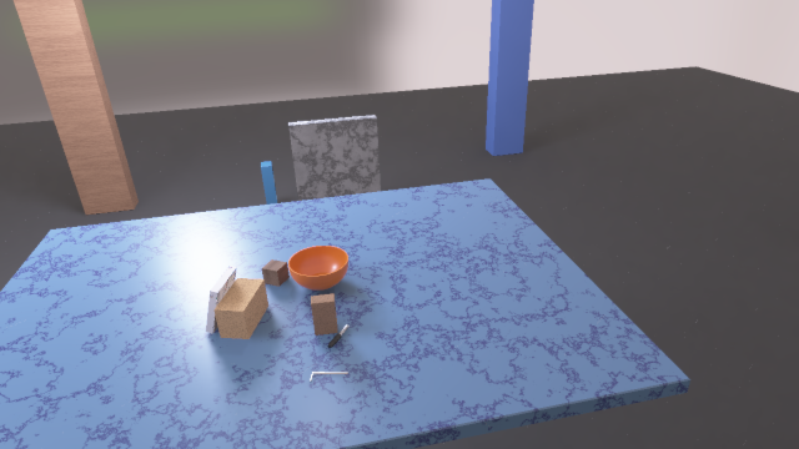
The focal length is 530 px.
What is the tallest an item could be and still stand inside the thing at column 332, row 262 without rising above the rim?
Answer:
5.0 centimetres
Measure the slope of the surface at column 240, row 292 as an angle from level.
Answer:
0°
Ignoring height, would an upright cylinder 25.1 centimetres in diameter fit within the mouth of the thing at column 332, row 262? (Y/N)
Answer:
N
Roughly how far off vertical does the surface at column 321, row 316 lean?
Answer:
0°
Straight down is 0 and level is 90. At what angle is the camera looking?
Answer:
63°
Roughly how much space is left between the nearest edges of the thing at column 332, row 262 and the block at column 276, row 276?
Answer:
1.7 centimetres
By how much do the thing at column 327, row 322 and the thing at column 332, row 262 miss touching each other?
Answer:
8.4 centimetres
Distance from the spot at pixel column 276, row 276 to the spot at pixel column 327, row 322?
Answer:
20.2 centimetres
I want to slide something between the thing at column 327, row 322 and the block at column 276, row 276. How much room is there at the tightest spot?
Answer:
16.6 centimetres
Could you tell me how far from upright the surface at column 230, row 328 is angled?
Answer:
0°
